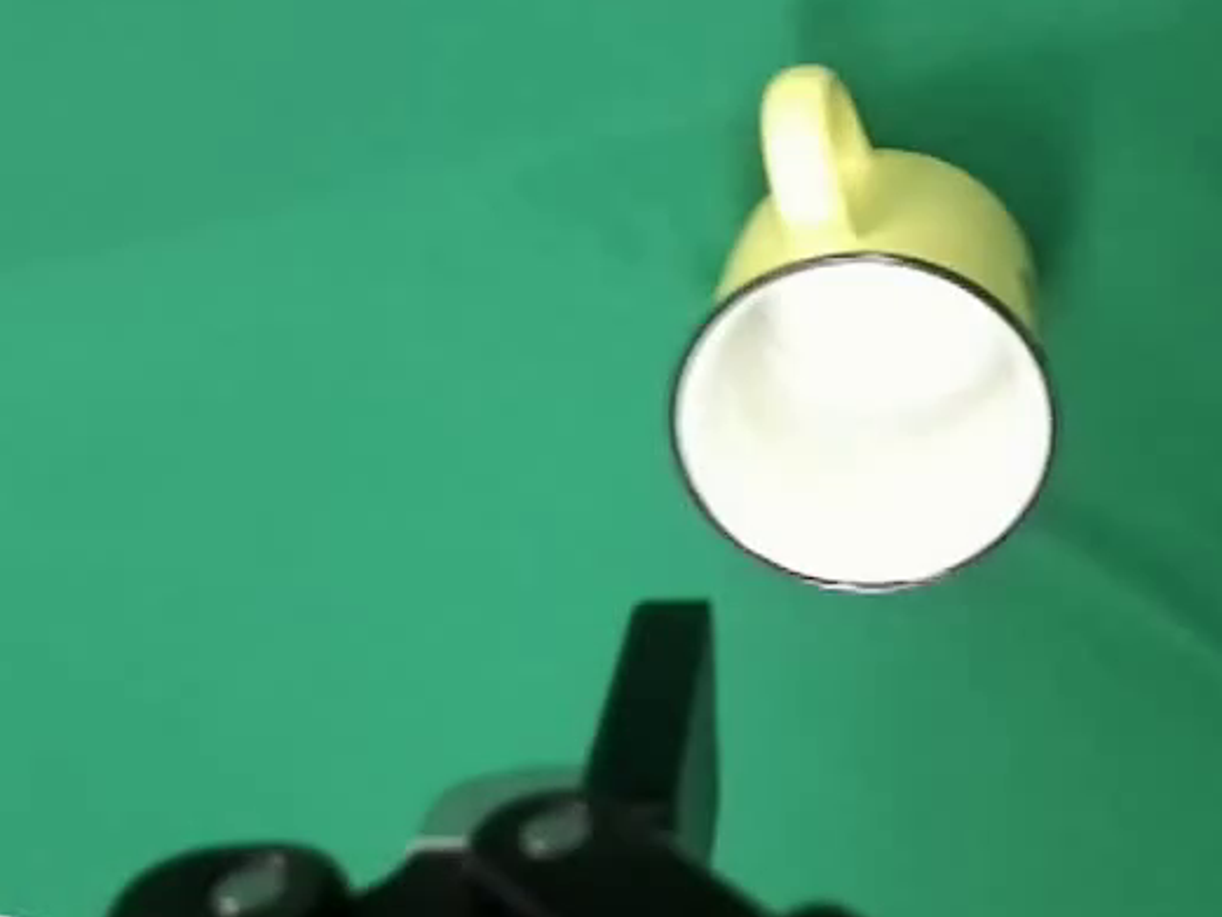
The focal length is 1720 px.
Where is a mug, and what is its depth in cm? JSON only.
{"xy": [866, 409], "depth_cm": 48.5}
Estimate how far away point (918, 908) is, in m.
0.630
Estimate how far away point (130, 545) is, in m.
0.565
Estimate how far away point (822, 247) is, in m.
0.410
